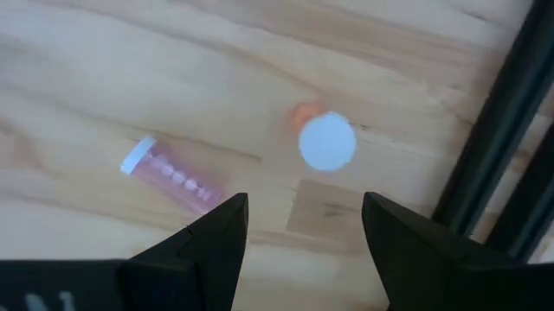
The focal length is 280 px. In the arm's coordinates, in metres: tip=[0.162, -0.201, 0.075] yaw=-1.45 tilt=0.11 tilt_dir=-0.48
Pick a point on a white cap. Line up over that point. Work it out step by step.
White cap: pixel (326, 140)
Spot straight below the gripper: (288, 150)
Gap right in the image: about 0.012 m
Gap up in the image: about 0.021 m
Image right, in the arm's axes = (cos(yaw), sin(yaw)) = (cos(-1.45), sin(-1.45)) = (0.121, -0.993)
Image up, in the arm's axes = (-sin(yaw), cos(yaw)) = (0.993, 0.121)
Move = gap right * image right + gap up * image up = 0.012 * (0.121, -0.993) + 0.021 * (0.993, 0.121) = (0.022, -0.009) m
Target = tip + move = (0.162, -0.201) + (0.022, -0.009) = (0.184, -0.210) m
Length of the move = sqrt(0.022^2 + (-0.009)^2) = 0.024 m
Lined up already (within 0.02 m)? 0.024 >= 0.02, so no
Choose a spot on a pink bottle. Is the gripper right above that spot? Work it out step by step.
Pink bottle: pixel (171, 175)
Spot straight below the gripper: (288, 150)
Gap right in the image: about -0.081 m
Gap up in the image: about -0.017 m
Image right, in the arm's axes = (cos(yaw), sin(yaw)) = (cos(-1.45), sin(-1.45)) = (0.121, -0.993)
Image up, in the arm's axes = (-sin(yaw), cos(yaw)) = (0.993, 0.121)
Move = gap right * image right + gap up * image up = -0.081 * (0.121, -0.993) + (-0.017) * (0.993, 0.121) = (-0.027, 0.078) m
Target = tip + move = (0.162, -0.201) + (-0.027, 0.078) = (0.135, -0.123) m
Length of the move = sqrt((-0.027)^2 + 0.078^2) = 0.083 m
Lined up (within 0.02 m)? 0.083 >= 0.02, so no
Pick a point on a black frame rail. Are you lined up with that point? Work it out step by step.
Black frame rail: pixel (498, 113)
Spot straight below the gripper: (288, 150)
Gap right in the image: about 0.133 m
Gap up in the image: about 0.026 m
Image right, in the arm's axes = (cos(yaw), sin(yaw)) = (cos(-1.45), sin(-1.45)) = (0.121, -0.993)
Image up, in the arm's axes = (-sin(yaw), cos(yaw)) = (0.993, 0.121)
Move = gap right * image right + gap up * image up = 0.133 * (0.121, -0.993) + 0.026 * (0.993, 0.121) = (0.042, -0.129) m
Target = tip + move = (0.162, -0.201) + (0.042, -0.129) = (0.204, -0.330) m
Length of the move = sqrt(0.042^2 + (-0.129)^2) = 0.136 m
Lined up (within 0.02 m)? 0.136 >= 0.02, so no
